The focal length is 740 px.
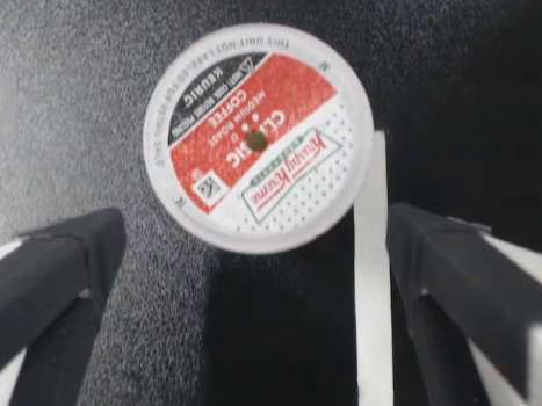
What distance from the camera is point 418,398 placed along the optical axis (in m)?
0.189

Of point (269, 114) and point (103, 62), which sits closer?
point (269, 114)

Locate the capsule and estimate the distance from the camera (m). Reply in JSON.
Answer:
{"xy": [258, 137], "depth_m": 0.164}

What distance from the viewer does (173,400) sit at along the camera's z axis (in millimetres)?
192

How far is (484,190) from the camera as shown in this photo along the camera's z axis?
0.643 ft

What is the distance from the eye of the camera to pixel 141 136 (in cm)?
20.3

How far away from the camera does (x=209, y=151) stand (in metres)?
0.163

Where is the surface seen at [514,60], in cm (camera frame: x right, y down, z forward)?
(6.5, -3.8, 20.0)

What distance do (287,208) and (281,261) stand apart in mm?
39

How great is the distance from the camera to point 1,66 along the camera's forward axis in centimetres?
20.7

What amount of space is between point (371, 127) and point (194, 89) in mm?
40

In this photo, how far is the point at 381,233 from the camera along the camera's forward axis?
0.637 ft

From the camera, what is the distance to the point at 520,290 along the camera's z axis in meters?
0.081

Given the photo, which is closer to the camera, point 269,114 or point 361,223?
point 269,114

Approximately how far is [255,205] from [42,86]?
0.273 feet

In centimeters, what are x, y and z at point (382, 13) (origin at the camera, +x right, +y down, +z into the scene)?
(3.0, -5.1, 20.3)

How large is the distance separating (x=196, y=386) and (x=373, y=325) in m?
0.049

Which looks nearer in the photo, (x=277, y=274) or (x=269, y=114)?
(x=269, y=114)
